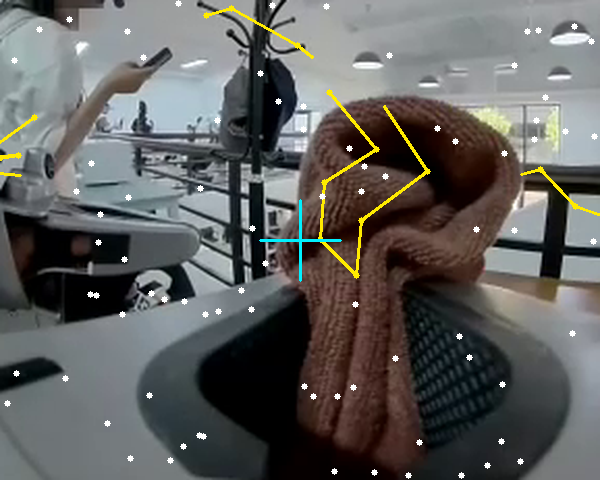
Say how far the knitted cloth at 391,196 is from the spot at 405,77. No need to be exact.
Around 729 centimeters, point to point.
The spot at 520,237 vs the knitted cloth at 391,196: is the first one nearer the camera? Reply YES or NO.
NO
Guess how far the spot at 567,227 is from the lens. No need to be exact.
Approximately 75 centimeters.
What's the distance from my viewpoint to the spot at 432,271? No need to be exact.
It's roughly 9 centimeters from the lens.
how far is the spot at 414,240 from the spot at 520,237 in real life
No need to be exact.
96 centimeters or so.
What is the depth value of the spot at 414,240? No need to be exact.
Roughly 9 centimeters.
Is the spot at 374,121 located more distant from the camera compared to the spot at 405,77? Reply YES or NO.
NO
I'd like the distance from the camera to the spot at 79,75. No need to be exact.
That's 63 centimeters.
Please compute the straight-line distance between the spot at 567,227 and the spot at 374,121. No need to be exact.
Straight line: 100 centimeters.
